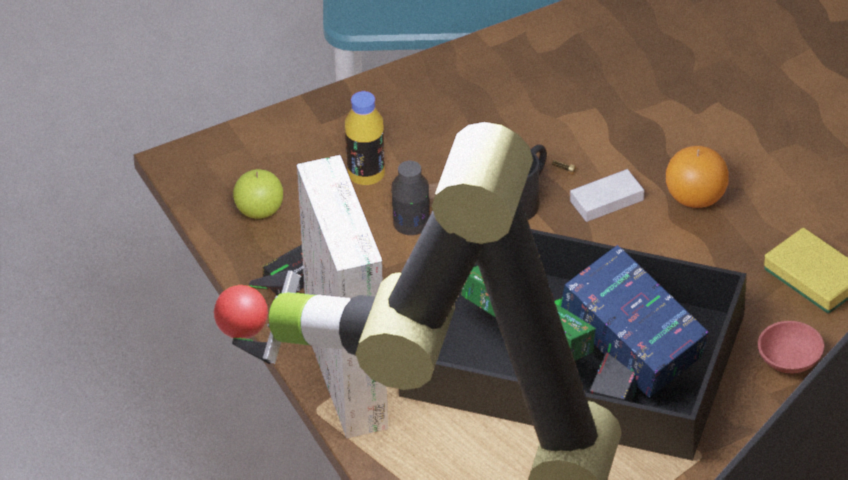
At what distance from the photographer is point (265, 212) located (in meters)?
5.054

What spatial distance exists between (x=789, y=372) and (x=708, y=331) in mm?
129

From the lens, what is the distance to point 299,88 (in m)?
6.187

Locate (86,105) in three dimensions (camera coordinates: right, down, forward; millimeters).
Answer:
(-537, -214, 6169)

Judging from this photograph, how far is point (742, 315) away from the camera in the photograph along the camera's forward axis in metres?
4.927

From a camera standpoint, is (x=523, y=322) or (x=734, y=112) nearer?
(x=523, y=322)

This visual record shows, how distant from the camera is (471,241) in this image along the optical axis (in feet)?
14.117

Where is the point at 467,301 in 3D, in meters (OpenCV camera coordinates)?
(0.056, 0.079, 4.964)

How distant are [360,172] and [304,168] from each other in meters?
0.398

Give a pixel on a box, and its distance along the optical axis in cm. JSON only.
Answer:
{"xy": [635, 320], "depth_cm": 480.3}

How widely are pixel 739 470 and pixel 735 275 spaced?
30.18 inches

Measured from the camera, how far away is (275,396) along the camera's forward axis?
5.717 metres

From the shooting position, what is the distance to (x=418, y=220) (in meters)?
5.039

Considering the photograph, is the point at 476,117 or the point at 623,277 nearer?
the point at 623,277

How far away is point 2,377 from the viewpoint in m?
5.755

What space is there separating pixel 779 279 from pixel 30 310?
136.5 cm

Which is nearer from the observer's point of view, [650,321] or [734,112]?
[650,321]

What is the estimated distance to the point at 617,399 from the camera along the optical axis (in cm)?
479.0
